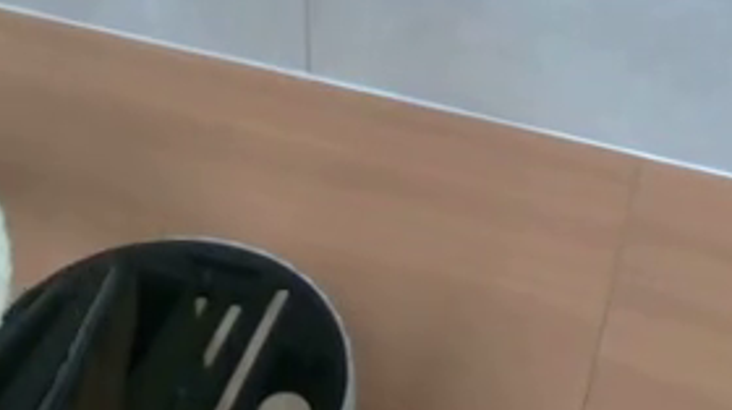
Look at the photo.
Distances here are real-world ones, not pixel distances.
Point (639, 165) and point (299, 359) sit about 0.483 meters from each other.
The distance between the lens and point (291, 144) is 0.768 meters.
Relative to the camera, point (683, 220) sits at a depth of 0.689 meters.
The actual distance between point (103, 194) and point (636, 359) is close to 0.451 meters.
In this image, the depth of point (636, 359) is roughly 0.590 meters.
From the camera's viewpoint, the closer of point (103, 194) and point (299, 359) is point (299, 359).
